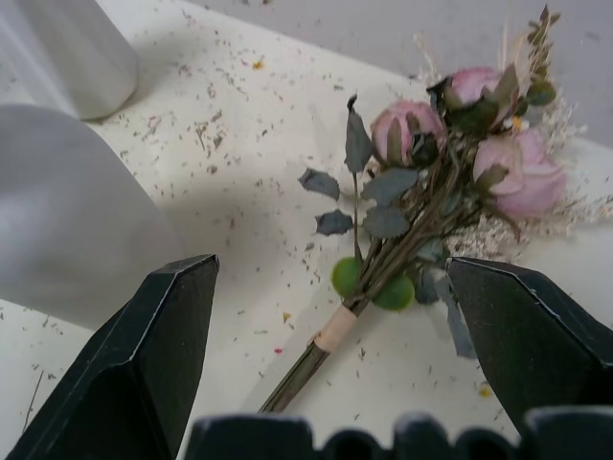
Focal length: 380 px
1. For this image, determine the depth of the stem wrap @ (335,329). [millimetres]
207 millimetres from the camera.
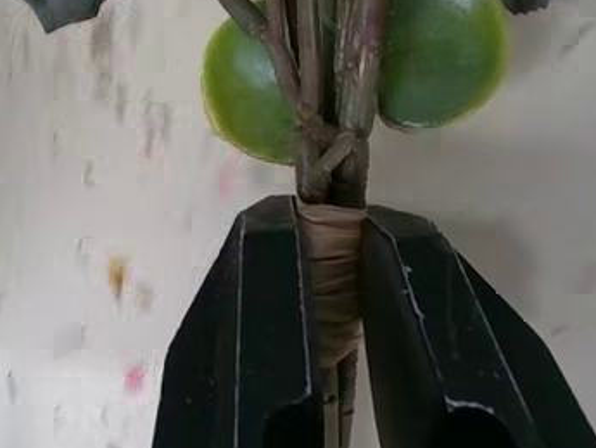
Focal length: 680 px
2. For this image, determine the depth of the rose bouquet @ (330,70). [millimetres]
93 millimetres from the camera.
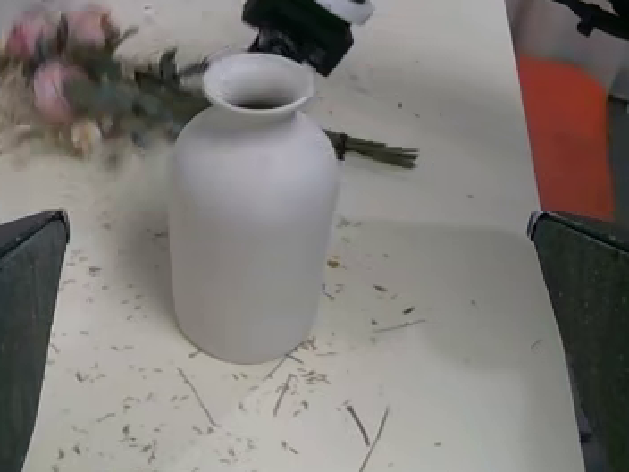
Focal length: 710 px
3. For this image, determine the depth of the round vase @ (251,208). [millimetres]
278 millimetres from the camera.
